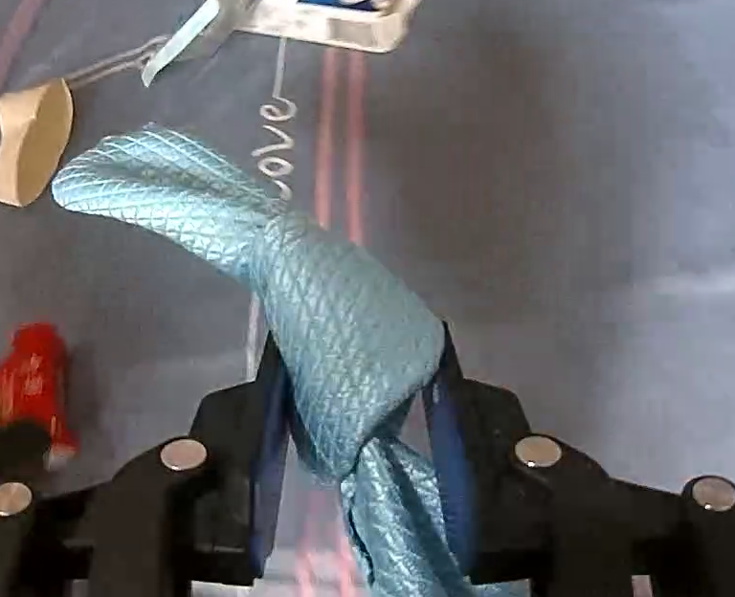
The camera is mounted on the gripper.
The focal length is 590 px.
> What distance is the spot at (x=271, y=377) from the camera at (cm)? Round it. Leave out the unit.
10
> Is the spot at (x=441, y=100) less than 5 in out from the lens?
nope
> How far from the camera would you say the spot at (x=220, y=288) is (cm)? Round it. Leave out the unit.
26
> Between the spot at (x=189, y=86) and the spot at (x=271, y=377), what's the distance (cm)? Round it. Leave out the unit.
28
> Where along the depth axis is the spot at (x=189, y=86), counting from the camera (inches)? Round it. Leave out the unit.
13
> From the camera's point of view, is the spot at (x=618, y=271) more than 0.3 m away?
nope
